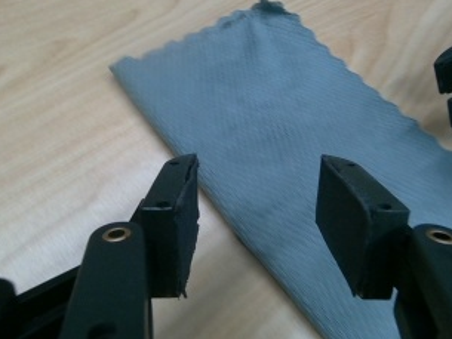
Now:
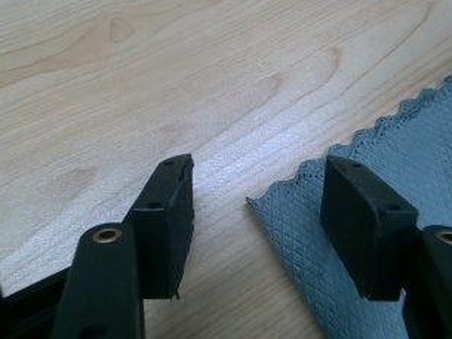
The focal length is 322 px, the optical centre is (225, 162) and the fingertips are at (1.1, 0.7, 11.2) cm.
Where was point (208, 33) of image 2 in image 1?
out of view
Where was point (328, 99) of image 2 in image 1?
[170, 21]
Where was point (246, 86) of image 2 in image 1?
[113, 16]
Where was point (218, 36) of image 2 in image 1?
out of view
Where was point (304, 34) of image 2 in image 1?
out of view
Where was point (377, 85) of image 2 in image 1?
[204, 11]
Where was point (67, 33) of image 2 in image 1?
out of view
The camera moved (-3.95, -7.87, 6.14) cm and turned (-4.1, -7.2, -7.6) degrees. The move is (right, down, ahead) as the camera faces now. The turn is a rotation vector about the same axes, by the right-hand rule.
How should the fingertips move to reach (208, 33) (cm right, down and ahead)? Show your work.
Match in image 1: out of view, so can't triangulate
Depth by eye ≈ 14.5 cm
Right of the camera = (x − centre x) × depth / focal length = (208 − 225) × 14.5 / 322 = -0.8 cm
Down from the camera = (y − centre y) × depth / focal length = (33 − 162) × 14.5 / 322 = -5.8 cm
From the fingertips = (right, down, depth) − fingertips = (-0.8, -5.8, 14.5) − (1.1, 0.7, 11.2) = (-1.9, -6.5, 3.3) cm
Would closing now pinch that exact spot? no
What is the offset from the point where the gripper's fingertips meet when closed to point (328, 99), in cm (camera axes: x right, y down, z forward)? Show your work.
Match in image 1: (170, 21)
Lens distortion: small
With the camera's turn undone = (170, 21) rotated by (4.1, 7.2, 7.6) degrees = (231, -9)
Parallax in y = -9 − 99 = -108 px
Pixels from centre = -9 − 162 = -171 px
Depth = (focal length × move down − pixels from centre × move ahead) / parallax = (322 × (-7.87) − (-171) × 6.14) / (-108) = (-2534.14 − (-1049.94)) / (-108) = -1484.2 / (-108) = 13.7 cm
Right of the camera = (x − centre x) × depth / focal length = (328 − 225) × 13.7 / 322 = 4.4 cm
Down from the camera = (y − centre y) × depth / focal length = (99 − 162) × 13.7 / 322 = -2.7 cm
From the fingertips = (right, down, depth) − fingertips = (4.4, -2.7, 13.7) − (1.1, 0.7, 11.2) = (3.3, -3.4, 2.5) cm
Would closing now pinch that exact spot? no
